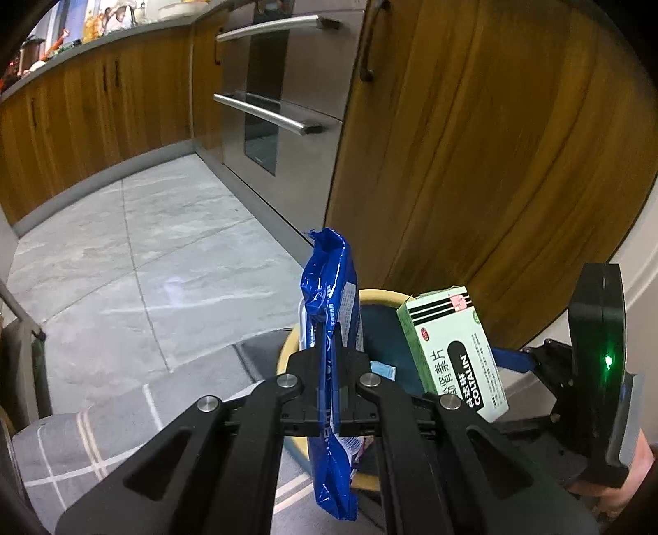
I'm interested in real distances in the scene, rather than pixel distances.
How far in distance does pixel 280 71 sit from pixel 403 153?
0.354m

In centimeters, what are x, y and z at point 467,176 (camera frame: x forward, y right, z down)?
(26.7, 17.9, -11.7)

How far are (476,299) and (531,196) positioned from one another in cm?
17.4

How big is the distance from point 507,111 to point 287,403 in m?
0.329

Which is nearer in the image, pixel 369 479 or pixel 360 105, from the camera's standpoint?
pixel 369 479

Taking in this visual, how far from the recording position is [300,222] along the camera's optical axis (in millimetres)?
615

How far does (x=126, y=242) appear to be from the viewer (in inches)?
26.56

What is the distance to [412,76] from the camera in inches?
9.87

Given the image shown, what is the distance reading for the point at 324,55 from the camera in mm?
328

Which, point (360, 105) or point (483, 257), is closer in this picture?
point (483, 257)

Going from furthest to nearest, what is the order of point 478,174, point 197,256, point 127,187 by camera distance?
point 127,187, point 197,256, point 478,174

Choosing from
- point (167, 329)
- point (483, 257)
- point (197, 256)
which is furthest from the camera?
point (197, 256)

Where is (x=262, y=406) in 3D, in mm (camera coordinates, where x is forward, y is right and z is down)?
(65, -19, 40)

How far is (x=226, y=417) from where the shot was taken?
6.5 cm

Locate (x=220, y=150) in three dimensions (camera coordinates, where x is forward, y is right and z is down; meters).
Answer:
(0.847, -0.410, -0.467)

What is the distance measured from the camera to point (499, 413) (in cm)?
14.9

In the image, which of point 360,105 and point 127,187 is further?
point 127,187

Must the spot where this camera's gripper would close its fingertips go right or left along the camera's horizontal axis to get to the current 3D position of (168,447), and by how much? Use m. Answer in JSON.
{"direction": "left", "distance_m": 0.042}

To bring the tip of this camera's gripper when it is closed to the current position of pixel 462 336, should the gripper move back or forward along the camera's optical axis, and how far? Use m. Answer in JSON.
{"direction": "forward", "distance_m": 0.054}

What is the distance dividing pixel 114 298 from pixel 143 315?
0.450 ft

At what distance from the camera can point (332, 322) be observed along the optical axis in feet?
0.373

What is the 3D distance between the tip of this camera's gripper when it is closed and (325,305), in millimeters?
20

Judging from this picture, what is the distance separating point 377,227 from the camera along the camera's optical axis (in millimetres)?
429

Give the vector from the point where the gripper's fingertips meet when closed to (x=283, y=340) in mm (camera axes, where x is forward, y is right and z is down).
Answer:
(222, -62, 67)

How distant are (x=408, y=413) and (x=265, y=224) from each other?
0.788 metres

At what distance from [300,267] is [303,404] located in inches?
25.78

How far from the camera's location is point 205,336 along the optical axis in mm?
529
